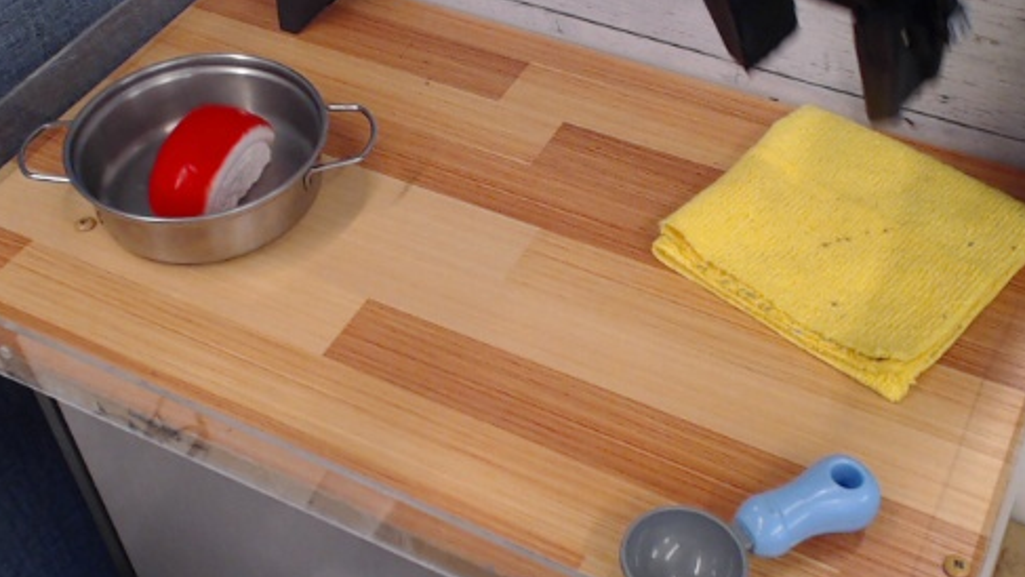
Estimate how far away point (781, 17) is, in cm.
44.3
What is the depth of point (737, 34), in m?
0.432
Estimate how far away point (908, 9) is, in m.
0.367
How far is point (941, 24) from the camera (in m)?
0.365
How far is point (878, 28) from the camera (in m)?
0.370
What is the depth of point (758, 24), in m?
0.435
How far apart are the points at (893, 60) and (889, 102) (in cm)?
2.2
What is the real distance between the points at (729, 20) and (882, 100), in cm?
6.1
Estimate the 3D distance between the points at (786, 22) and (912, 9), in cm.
8.1
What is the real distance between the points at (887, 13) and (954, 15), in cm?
1.9
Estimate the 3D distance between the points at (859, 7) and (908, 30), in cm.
2.0
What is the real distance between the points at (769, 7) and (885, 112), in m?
0.060
